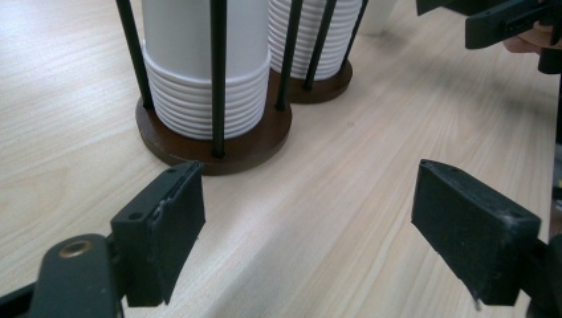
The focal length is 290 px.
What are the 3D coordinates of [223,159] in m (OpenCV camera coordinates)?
(-0.035, 0.000, 0.174)

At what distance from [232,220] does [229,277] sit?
0.03 metres

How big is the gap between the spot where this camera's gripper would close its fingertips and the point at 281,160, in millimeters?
84

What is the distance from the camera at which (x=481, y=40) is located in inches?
7.47

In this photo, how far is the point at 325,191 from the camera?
0.18 m

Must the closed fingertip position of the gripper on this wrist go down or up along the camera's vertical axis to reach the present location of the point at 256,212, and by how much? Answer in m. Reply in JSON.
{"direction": "down", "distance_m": 0.024}

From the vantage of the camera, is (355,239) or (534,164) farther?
(534,164)

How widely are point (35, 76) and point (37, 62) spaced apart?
0.71 inches

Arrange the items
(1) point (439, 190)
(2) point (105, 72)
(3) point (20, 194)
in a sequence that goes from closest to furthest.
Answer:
1. (1) point (439, 190)
2. (3) point (20, 194)
3. (2) point (105, 72)

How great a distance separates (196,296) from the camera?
0.13 meters

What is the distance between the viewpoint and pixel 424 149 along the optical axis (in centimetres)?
22.8

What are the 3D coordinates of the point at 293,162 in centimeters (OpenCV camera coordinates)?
(0.8, 0.2, 19.7)

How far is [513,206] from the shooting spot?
0.07 meters

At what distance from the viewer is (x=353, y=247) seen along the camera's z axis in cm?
16.2

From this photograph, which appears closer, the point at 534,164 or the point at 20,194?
the point at 20,194

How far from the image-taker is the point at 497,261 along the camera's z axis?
0.208 feet

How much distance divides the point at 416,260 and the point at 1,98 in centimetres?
28.7

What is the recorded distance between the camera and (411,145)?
0.23 metres

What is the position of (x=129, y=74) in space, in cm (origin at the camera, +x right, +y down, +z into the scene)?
(-12.4, -6.9, 23.3)

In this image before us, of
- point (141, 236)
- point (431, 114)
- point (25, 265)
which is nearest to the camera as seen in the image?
point (141, 236)

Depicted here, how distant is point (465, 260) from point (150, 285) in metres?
0.08

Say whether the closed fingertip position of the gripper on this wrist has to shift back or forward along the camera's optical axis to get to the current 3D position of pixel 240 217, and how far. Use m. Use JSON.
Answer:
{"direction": "forward", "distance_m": 0.050}

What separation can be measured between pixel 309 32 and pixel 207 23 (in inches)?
4.03

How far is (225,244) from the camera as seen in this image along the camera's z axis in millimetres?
152

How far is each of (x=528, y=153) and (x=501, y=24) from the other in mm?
124

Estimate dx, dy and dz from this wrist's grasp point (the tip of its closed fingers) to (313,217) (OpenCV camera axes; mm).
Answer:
(9, 27, 57)
